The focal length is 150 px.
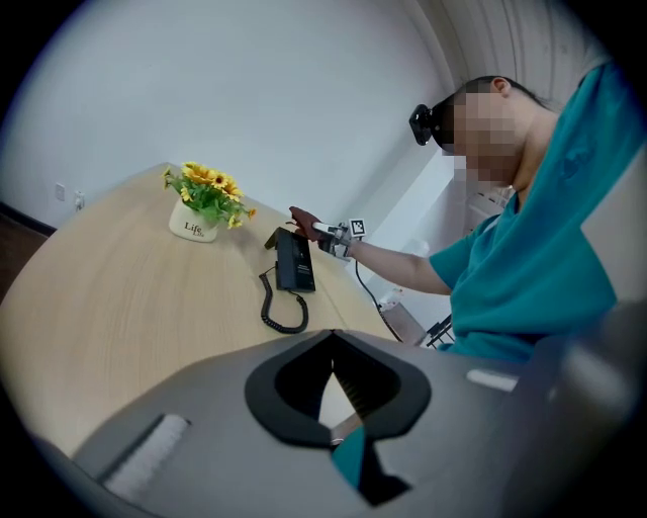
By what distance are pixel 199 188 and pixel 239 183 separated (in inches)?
23.90

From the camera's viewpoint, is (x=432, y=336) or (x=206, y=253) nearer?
(x=206, y=253)

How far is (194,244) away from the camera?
0.955ft

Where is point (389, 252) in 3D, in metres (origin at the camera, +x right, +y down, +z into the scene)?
(0.228, -0.022, 0.524)

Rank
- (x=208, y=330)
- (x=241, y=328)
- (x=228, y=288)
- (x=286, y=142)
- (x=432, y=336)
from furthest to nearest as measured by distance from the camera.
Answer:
(x=432, y=336), (x=286, y=142), (x=228, y=288), (x=241, y=328), (x=208, y=330)

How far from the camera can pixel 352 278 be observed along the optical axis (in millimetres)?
793

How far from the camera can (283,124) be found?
63.1 centimetres

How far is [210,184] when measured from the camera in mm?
242

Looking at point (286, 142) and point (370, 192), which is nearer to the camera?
point (286, 142)

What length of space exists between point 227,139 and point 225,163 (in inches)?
4.88

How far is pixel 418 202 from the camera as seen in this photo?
1155mm

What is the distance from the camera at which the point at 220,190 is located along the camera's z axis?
261 mm

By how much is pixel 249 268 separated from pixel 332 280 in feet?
1.123

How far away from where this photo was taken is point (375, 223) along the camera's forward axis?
1144 millimetres

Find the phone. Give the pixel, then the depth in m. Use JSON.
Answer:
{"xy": [295, 265], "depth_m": 0.418}

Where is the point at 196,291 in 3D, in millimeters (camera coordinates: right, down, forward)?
(-227, 59, 218)

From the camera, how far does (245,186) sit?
29.49 inches

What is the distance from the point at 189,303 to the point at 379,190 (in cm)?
133.6
